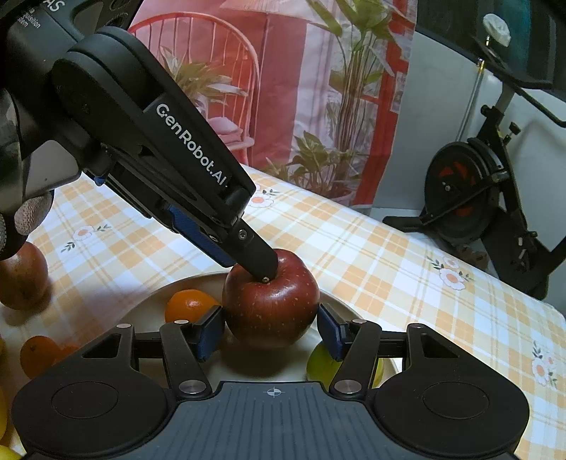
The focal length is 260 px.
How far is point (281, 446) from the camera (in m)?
0.04
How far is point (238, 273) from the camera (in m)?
0.14
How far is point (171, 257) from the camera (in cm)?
24.5
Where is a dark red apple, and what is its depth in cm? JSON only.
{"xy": [270, 315], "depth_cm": 12.0}
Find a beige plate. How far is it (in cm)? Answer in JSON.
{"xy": [234, 363], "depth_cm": 16.4}
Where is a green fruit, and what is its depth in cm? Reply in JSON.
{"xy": [323, 368], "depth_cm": 12.2}
